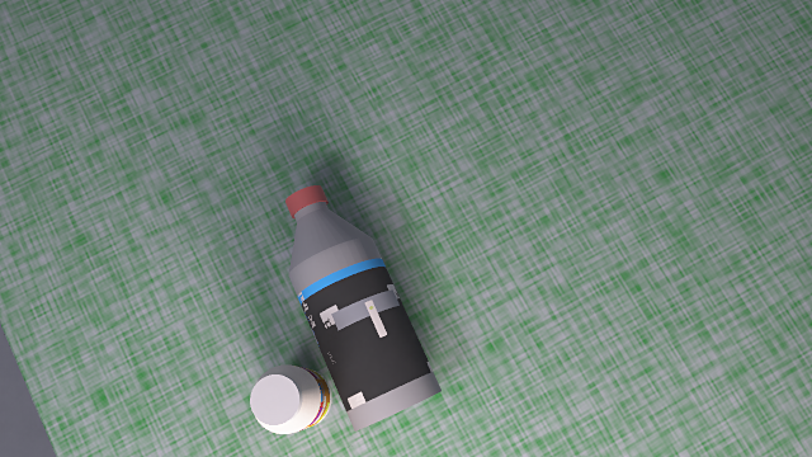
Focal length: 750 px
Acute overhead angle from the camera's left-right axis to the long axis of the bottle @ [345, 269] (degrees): 66
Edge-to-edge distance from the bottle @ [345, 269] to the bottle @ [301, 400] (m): 0.007
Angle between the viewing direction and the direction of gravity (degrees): 12
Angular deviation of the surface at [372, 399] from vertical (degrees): 68
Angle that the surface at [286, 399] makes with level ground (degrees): 0
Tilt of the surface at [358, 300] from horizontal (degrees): 10
